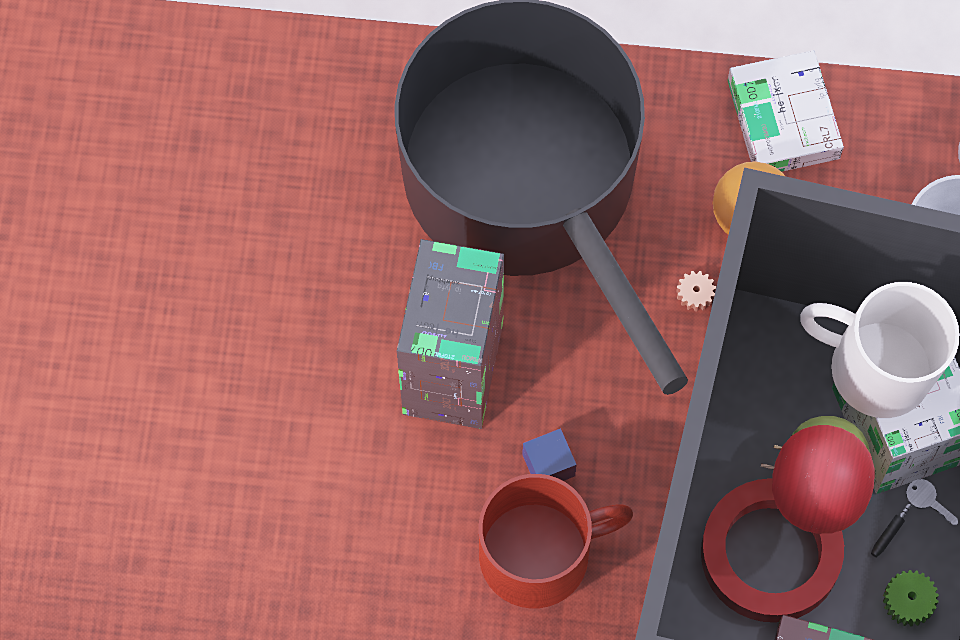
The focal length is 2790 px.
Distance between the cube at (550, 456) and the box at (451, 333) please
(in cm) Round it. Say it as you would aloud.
Sixteen centimetres.
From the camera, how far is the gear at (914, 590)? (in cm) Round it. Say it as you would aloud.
Two hundred nineteen centimetres.
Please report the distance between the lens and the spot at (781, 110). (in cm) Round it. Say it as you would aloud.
Two hundred thirty-two centimetres.
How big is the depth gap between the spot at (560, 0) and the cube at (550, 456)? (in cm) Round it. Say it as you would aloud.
Ninety-one centimetres.
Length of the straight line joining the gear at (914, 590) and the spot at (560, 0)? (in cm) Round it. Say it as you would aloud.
One hundred twelve centimetres.
